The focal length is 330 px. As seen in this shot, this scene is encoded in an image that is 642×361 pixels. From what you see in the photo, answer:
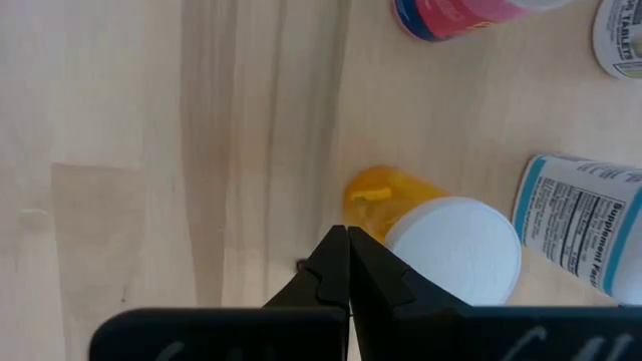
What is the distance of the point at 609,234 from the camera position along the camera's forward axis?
0.410 feet

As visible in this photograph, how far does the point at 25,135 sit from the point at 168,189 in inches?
2.92

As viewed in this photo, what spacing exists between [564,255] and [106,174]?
23.3 cm

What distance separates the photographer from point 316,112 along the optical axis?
19.1 cm

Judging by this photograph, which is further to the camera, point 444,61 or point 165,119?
point 165,119

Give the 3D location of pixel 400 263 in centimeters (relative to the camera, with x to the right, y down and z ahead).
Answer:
(1.9, 1.9, 7.7)

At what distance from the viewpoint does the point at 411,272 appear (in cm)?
7.3

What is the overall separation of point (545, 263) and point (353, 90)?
0.15 m

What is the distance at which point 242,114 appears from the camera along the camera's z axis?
18.4cm

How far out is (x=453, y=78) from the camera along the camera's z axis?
152 mm

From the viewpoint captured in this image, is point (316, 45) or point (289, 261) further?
point (289, 261)

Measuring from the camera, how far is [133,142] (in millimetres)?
178

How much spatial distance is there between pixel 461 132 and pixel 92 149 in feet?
0.64

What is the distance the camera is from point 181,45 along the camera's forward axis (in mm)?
170

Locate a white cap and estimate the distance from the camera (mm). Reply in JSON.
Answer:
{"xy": [452, 250], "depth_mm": 104}

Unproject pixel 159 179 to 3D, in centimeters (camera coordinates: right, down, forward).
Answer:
(-9.1, -0.1, 18.6)

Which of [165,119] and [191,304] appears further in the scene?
[191,304]

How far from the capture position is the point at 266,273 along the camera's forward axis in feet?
0.70
